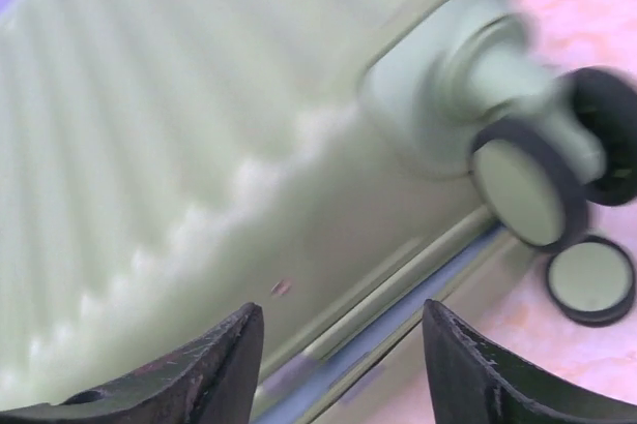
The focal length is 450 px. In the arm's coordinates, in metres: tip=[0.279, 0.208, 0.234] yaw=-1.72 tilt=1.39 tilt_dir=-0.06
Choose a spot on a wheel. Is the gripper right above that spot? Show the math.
Wheel: pixel (614, 114)
Going straight down, the gripper lands at: (470, 410)
Error right in the picture ≈ 0.098 m
Error up in the picture ≈ 0.063 m
Picture right, in the arm's axes = (cos(yaw), sin(yaw)) = (cos(-1.72), sin(-1.72)) = (-0.149, -0.989)
Picture up, in the arm's axes = (-sin(yaw), cos(yaw)) = (0.989, -0.149)
Move = error right × picture right + error up × picture up = 0.098 × (-0.149, -0.989) + 0.063 × (0.989, -0.149) = (0.048, -0.106) m
New position = tip + move = (0.279, 0.208) + (0.048, -0.106) = (0.327, 0.102) m
Distance to move = √(0.048² + (-0.106)²) = 0.116 m
Lined up (within 0.02 m)? 0.116 ≥ 0.02, so no
